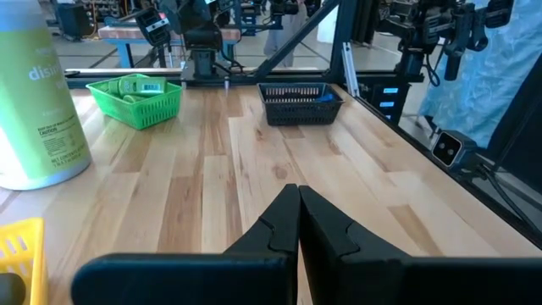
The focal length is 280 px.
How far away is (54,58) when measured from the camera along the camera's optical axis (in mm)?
320

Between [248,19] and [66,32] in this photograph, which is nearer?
[248,19]

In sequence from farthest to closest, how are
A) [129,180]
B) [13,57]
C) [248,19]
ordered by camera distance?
[248,19]
[129,180]
[13,57]

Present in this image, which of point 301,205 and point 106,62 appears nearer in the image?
point 301,205

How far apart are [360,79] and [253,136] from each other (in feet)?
1.515

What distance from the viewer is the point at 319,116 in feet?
1.729

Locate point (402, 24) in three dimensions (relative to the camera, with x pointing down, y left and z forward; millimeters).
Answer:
(-401, -402, 839)

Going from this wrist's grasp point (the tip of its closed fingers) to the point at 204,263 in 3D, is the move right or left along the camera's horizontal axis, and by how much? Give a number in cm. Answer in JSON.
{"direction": "left", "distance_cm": 1.9}

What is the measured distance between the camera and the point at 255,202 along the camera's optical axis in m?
0.344

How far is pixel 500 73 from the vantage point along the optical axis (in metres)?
1.869

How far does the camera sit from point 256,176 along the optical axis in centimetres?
39.2

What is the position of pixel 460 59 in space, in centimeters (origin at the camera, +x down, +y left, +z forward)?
(-23.4, -46.1, 66.6)

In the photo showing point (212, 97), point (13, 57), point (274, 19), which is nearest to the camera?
point (13, 57)

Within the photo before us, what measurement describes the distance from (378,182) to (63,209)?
40.2 cm

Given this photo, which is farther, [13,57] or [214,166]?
[214,166]

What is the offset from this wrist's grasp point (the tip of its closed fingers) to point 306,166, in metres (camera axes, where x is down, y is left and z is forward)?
(-0.002, -0.041, 0.310)

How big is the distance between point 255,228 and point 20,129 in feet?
1.209

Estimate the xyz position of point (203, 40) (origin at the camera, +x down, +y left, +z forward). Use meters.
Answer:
(-0.276, 0.165, 0.657)

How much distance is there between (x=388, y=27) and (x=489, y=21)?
35.8 centimetres

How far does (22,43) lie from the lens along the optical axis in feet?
0.922

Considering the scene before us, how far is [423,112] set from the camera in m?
2.749

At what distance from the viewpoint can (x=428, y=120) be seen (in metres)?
2.706

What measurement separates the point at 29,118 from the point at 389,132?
54.8cm

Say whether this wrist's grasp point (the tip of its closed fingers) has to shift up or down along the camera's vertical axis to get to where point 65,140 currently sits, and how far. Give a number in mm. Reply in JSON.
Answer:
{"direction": "up", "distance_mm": 38}

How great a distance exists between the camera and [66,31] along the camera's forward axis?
16.444 feet

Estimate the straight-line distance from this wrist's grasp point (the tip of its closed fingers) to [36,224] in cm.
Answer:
24.0

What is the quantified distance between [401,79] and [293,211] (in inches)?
34.05
